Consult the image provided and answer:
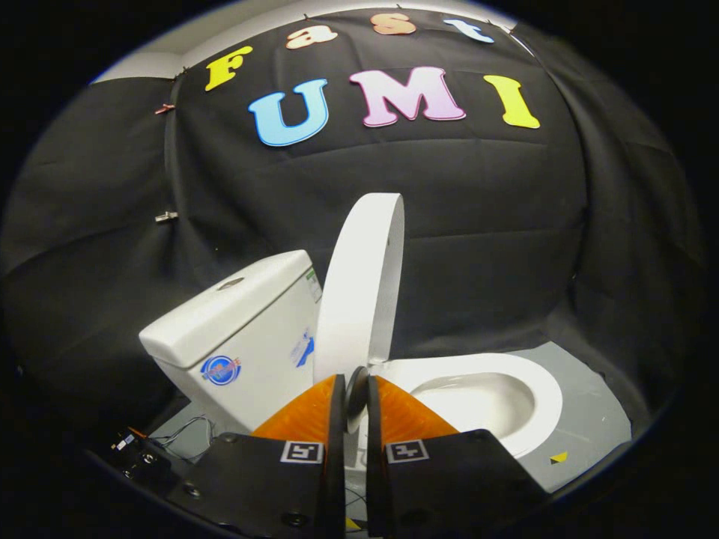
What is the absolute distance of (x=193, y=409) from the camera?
688 mm

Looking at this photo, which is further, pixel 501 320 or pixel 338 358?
pixel 501 320

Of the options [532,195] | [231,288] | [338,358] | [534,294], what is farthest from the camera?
[534,294]

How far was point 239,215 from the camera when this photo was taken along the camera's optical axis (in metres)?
0.869

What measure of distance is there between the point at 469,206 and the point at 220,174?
94.7cm

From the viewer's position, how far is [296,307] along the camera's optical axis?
0.399 meters

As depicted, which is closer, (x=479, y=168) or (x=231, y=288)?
(x=231, y=288)

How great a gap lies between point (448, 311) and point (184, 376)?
2.857 feet

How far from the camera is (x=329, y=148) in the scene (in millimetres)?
733

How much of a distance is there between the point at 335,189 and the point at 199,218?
62.7 cm

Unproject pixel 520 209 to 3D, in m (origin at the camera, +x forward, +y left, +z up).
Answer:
(0.702, -0.561, 0.244)

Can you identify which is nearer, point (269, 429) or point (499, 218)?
point (269, 429)

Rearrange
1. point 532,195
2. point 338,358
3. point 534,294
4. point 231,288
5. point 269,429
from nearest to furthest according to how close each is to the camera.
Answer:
point 269,429 < point 338,358 < point 231,288 < point 532,195 < point 534,294

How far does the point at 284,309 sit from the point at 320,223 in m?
0.535

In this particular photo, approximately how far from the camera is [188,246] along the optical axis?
0.905m

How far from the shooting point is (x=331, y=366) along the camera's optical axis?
140 millimetres

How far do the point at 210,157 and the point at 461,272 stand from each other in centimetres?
113.1

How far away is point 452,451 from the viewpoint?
0.058 meters

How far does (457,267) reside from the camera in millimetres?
816

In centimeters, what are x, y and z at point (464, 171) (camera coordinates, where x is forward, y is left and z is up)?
(69.1, -34.2, 37.1)

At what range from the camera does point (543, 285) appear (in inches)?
30.91

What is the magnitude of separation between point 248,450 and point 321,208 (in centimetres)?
82.2

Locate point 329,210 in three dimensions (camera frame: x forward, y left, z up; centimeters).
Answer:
(81.0, 10.0, 23.0)
